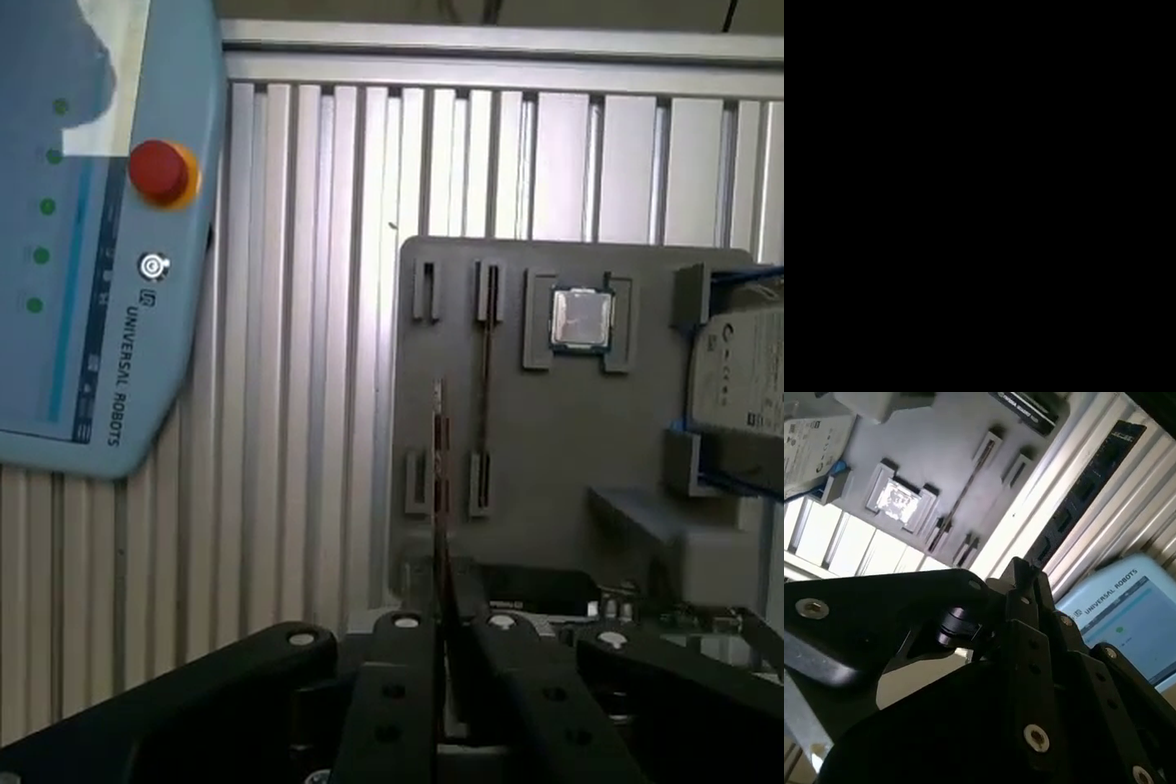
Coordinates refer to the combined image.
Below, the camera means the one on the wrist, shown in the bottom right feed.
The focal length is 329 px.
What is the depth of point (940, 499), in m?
0.355
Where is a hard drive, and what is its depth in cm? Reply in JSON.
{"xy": [799, 438], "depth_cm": 23.9}
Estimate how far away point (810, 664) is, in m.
0.066
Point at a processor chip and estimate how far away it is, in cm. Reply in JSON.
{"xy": [899, 499], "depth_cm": 34.3}
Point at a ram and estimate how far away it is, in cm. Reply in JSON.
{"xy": [1093, 479], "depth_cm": 13.7}
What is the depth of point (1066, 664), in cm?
9.8
